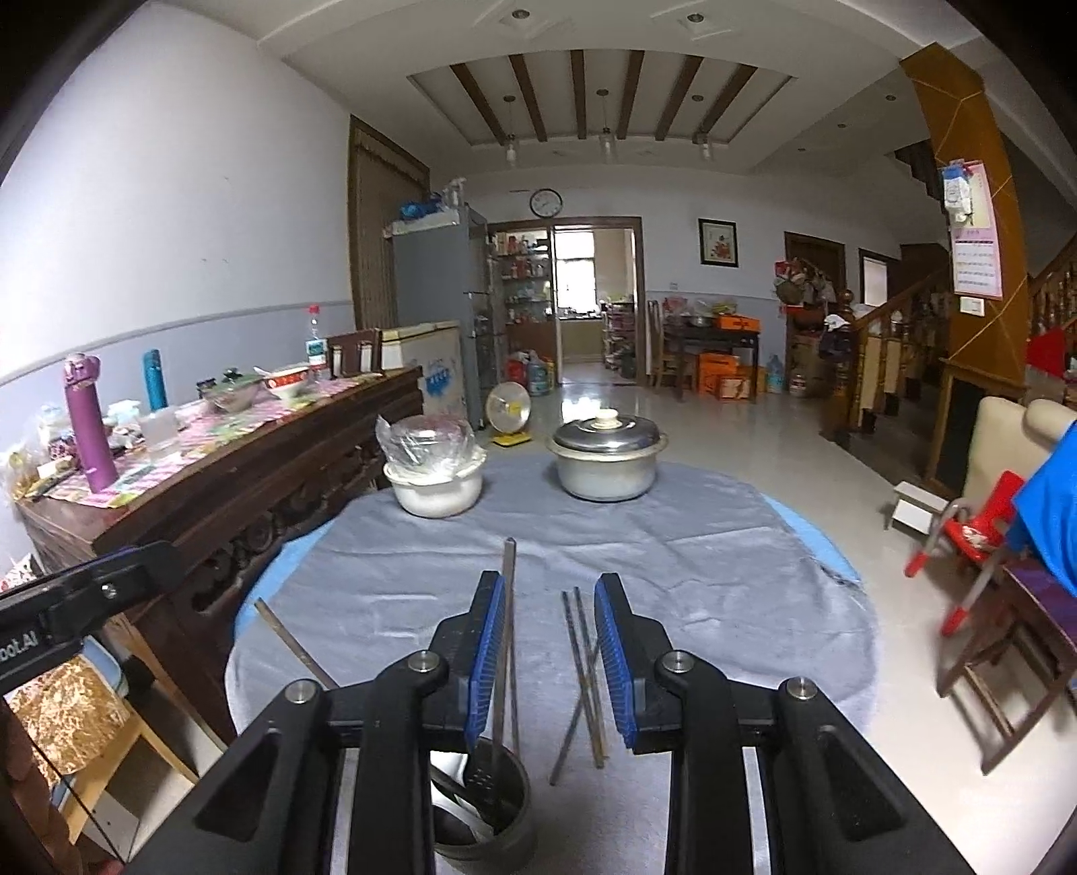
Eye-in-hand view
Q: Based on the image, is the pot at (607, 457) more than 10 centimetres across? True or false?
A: true
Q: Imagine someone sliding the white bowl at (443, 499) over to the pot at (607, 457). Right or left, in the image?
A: right
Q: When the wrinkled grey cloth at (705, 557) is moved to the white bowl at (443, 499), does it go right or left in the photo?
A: left
